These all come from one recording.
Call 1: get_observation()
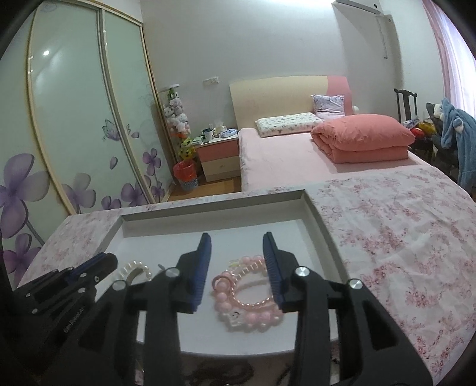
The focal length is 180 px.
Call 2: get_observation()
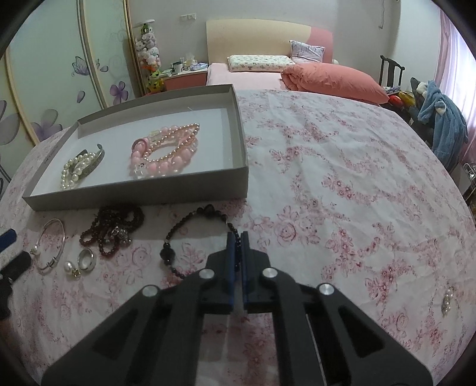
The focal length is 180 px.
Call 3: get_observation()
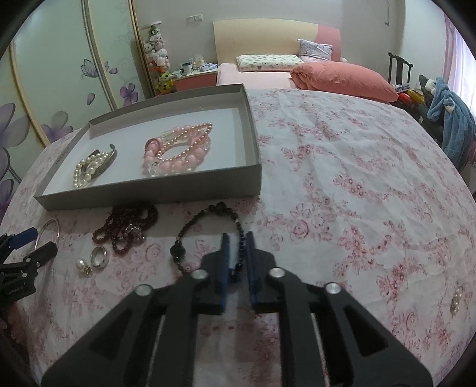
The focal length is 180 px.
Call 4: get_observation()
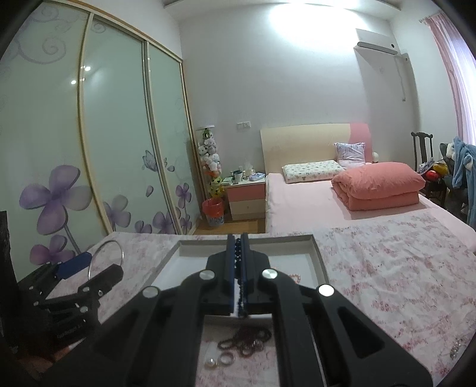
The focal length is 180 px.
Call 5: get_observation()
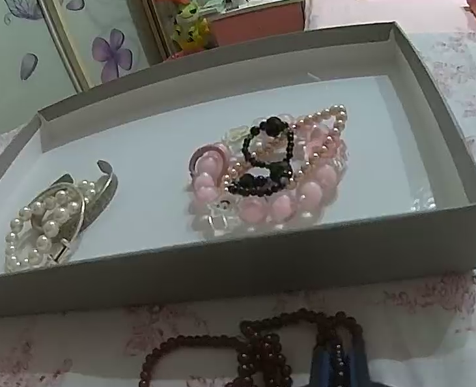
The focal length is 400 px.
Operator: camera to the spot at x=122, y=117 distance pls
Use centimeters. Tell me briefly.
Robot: Around 33 centimeters.
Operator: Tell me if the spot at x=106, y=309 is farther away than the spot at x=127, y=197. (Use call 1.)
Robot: No
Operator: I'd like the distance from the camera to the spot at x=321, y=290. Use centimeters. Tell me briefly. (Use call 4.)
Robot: 7 centimeters.
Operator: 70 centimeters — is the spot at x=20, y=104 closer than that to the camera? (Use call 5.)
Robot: No
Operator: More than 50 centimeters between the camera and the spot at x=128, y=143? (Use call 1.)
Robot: Yes
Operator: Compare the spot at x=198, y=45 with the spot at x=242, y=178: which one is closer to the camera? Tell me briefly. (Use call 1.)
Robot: It's the spot at x=242, y=178.
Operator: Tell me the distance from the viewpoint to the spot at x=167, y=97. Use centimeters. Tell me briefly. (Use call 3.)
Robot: I'd say 27 centimeters.
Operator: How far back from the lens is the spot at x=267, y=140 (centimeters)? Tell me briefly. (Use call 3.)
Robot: It's roughly 21 centimeters from the lens.
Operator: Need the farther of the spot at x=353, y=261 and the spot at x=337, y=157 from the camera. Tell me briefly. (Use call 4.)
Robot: The spot at x=337, y=157 is further.
